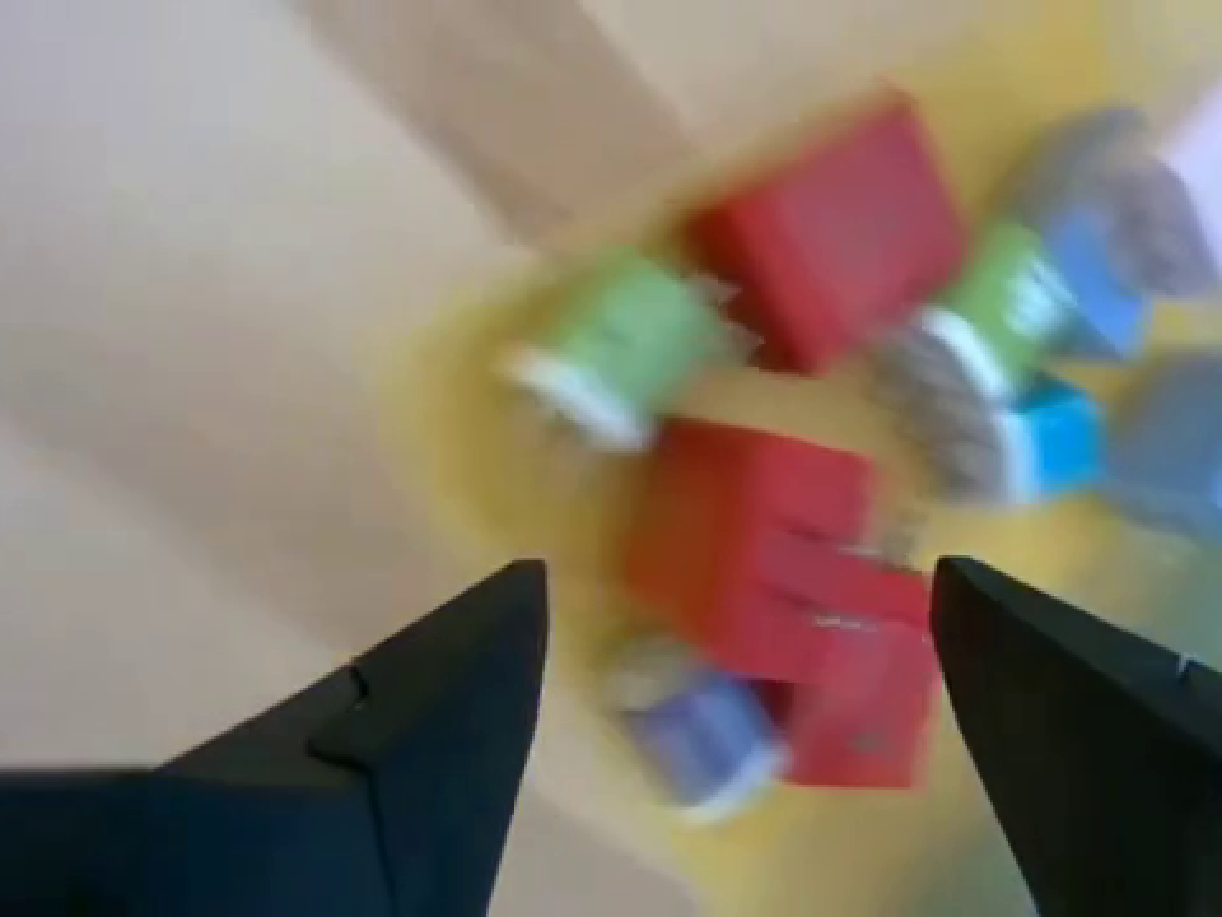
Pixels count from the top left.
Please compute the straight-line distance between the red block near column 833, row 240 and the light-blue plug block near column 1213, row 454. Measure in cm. They're about 14.4 centimetres apart.
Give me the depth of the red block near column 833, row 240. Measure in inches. Depth: 7.1 inches.
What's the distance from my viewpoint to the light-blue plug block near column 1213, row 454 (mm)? Roughly 241 millimetres from the viewpoint.
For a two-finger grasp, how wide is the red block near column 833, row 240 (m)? Around 0.058 metres, I'd say.
